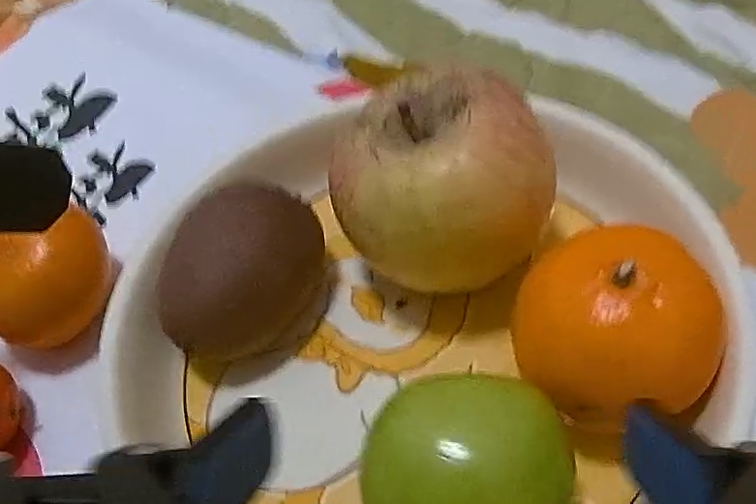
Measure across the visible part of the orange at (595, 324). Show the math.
True size ≈ 6.1 cm
Opposite edges: (511, 335), (724, 309)
Size in pixels = √((724 - 511)² + (335 - 309)²) = 215 px
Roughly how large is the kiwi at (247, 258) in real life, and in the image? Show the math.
True size ≈ 6.1 cm
Opposite edges: (199, 356), (282, 190)
Size in pixels = √((282 - 199)² + (356 - 190)²) = 186 px
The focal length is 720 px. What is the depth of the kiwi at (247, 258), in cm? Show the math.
Depth = focal length × true size / size in pixels = 720 × 6.1 / 186 = 23.6 cm
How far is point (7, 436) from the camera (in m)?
0.21
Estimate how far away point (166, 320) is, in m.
0.22
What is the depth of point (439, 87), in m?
0.22
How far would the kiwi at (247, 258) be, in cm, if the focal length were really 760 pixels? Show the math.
Depth = focal length × true size / size in pixels = 760 × 6.1 / 186 = 24.9 cm
